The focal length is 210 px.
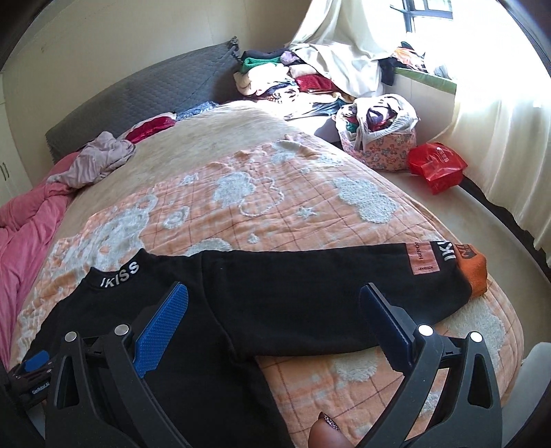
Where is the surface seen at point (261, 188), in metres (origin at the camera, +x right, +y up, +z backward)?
(-0.025, 0.074, -0.409)

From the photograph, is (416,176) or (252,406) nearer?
(252,406)

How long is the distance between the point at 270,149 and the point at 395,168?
3.334 feet

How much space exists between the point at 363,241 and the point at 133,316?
12.97 inches

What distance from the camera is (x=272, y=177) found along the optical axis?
436mm

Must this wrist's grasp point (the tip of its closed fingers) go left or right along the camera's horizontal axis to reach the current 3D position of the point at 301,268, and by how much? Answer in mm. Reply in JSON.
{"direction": "right", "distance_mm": 32}

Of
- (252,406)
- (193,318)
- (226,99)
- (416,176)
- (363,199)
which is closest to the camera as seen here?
(252,406)

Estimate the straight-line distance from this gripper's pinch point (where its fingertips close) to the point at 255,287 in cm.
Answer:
11.6

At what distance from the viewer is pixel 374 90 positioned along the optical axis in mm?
1262

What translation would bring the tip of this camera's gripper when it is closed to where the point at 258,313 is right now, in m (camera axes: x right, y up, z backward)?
(-0.017, -0.055, -0.080)

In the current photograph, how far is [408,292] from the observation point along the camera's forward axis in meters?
0.191

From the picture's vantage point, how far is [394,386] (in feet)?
0.426

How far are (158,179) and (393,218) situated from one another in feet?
2.052

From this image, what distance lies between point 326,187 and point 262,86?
1316 millimetres

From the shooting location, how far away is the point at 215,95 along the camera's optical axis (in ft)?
5.182

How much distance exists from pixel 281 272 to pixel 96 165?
45.04 inches

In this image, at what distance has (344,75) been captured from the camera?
1224 millimetres

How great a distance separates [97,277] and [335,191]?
0.462 m

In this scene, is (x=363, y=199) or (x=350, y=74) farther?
(x=350, y=74)

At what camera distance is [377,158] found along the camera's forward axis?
45.90 inches

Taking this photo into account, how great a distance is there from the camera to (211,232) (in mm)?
337

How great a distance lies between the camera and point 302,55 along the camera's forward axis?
4.003 feet

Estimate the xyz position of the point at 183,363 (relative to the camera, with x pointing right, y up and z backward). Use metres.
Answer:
(-0.096, -0.145, -0.176)

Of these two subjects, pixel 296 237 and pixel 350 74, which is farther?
pixel 350 74

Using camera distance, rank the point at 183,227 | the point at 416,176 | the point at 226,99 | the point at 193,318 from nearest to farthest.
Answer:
the point at 193,318 < the point at 183,227 < the point at 416,176 < the point at 226,99

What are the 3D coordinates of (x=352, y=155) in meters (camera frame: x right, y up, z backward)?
(0.509, 0.459, -1.246)

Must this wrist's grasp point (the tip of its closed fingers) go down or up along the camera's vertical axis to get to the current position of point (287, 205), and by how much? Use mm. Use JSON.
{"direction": "up", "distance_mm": 71}
